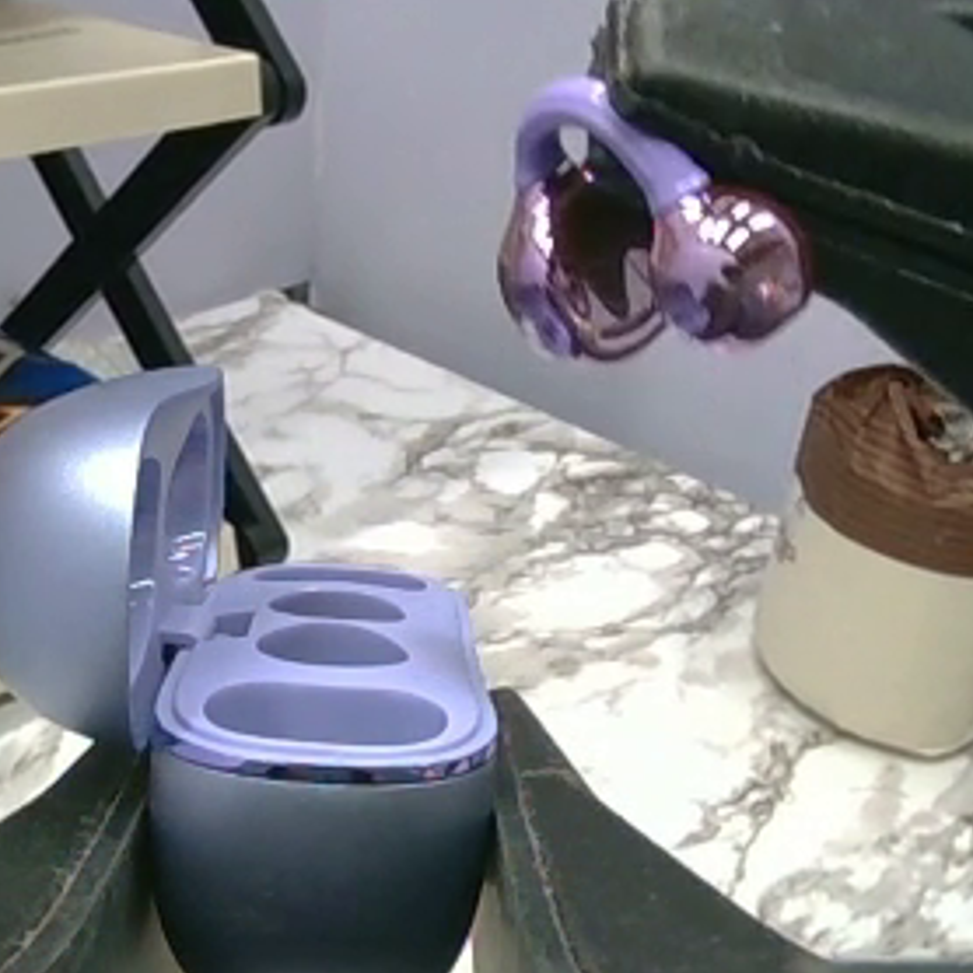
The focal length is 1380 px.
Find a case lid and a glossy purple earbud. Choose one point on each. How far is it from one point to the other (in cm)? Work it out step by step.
Case lid: at (92, 502), depth ≈ 11.8 cm
Glossy purple earbud: at (708, 257), depth ≈ 10.8 cm
Difference across the image ≈ 5.4 cm
Depth difference = 11.8 - 10.8 = 1.0 cm
Distance = √(difference across the image² + depth difference²) = √(5.4² + 1.0²) = 5.5 cm
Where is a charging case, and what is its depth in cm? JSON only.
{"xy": [309, 712], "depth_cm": 12.3}
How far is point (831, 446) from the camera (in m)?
0.53
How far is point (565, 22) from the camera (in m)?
0.77
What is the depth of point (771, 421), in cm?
75.1
